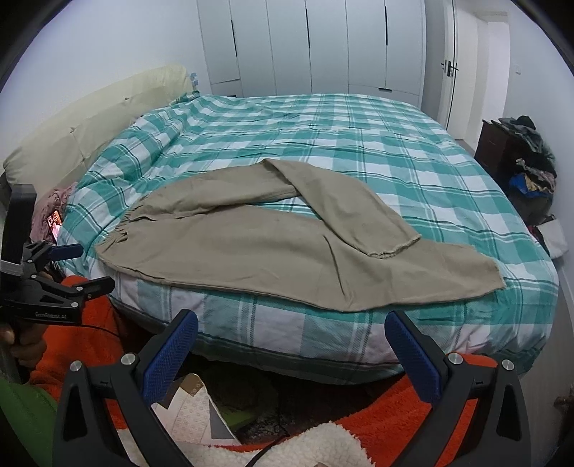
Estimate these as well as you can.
For my depth test, please say which of the spot at pixel (327, 94) and the spot at pixel (384, 230) is the farther object.
[A] the spot at pixel (384, 230)
[B] the spot at pixel (327, 94)
[B]
For my depth test, please say which of the spot at pixel (174, 290) and the spot at pixel (276, 116) is the farther object.
[A] the spot at pixel (174, 290)
[B] the spot at pixel (276, 116)
[B]
For my depth test, please say which of the spot at pixel (250, 406) and the spot at pixel (352, 220) is the farther object.
[A] the spot at pixel (250, 406)
[B] the spot at pixel (352, 220)
[A]
How far back from the lens is the spot at pixel (125, 333)?
[A] 80.5 centimeters
[B] 149.4 centimeters
[C] 43.4 centimeters
[D] 23.4 centimeters
[C]
How far are the spot at pixel (384, 230) and the spot at pixel (174, 290) from each other?
[A] 13.1 centimeters
[B] 23.3 centimeters
[C] 74.5 centimeters
[D] 41.7 centimeters
[D]
The spot at pixel (250, 406) from the spot at pixel (276, 116), distance?
[A] 63.7 centimeters
[B] 132.9 centimeters
[B]
